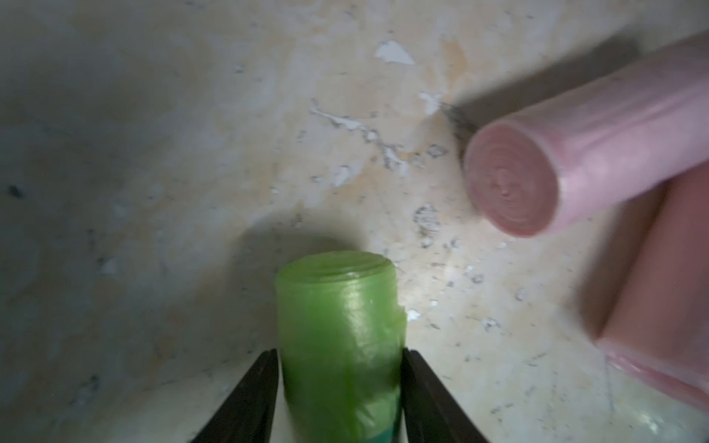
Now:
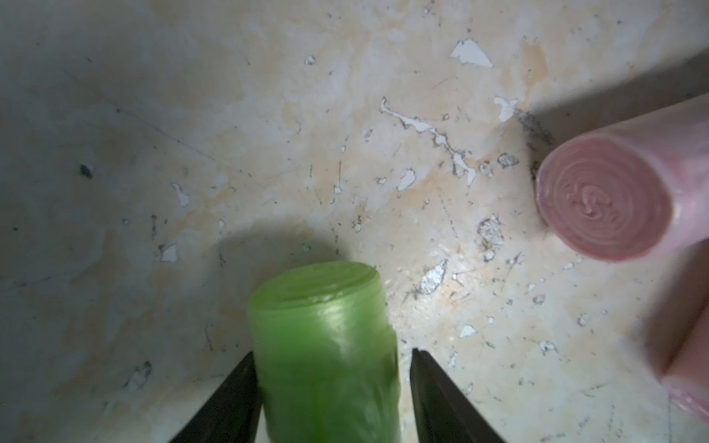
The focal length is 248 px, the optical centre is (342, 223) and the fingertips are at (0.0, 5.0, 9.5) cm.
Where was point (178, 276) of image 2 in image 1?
[119, 288]
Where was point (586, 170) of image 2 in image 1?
[497, 154]
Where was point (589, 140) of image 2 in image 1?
[496, 126]
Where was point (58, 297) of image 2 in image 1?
out of view
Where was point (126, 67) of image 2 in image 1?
[51, 86]
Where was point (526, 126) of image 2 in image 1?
[451, 117]
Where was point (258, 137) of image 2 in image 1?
[192, 146]
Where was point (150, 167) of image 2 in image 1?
[83, 182]
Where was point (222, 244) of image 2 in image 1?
[163, 252]
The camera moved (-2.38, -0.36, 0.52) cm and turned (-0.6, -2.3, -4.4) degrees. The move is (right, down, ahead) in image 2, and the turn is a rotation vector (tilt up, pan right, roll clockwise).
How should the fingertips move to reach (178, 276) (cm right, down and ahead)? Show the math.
Match in image 1: (119, 288)
Lens distortion: small
Without the rotation = (119, 288) rotated by (0.6, 2.3, 4.4) degrees = (133, 267)
Disparity in x = 133 − 178 = -45 px
Pixels from centre = 133 − 342 = -209 px
Depth = (focal length × move right − pixels from centre × move ahead) ÷ disparity = (248 × (-2.38) − (-209) × 0.52) ÷ (-45) = (-590.24 − (-108.68)) ÷ (-45) = -481.56 ÷ (-45) = 10.7 cm
Right of the camera ≈ -7.1 cm
Down from the camera ≈ 2.1 cm
Offset = (right, down, depth) − fingertips = (-7.1, 2.1, 10.7) − (0.0, 5.0, 9.5) = (-7.1, -2.9, 1.2) cm
Would closing now pinch that exact spot? no
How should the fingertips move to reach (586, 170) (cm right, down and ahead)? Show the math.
Match in image 1: (497, 154)
Lens distortion: small
Without the rotation = (497, 154) rotated by (0.6, 2.3, 4.4) degrees = (517, 162)
Disparity in x = 517 − 586 = -69 px
Pixels from centre = 517 − 342 = 175 px
Depth = (focal length × move right − pixels from centre × move ahead) ÷ disparity = (248 × (-2.38) − 175 × 0.52) ÷ (-69) = (-590.24 − 91) ÷ (-69) = -681.24 ÷ (-69) = 9.9 cm
Right of the camera = (x − centre x) × depth ÷ focal length = (586 − 342) × 9.9 ÷ 248 = 9.7 cm
Down from the camera = (y − centre y) × depth ÷ focal length = (170 − 223) × 9.9 ÷ 248 = -2.1 cm
Offset = (right, down, depth) − fingertips = (9.7, -2.1, 9.9) − (0.0, 5.0, 9.5) = (9.7, -7.1, 0.4) cm
Would closing now pinch that exact spot? no
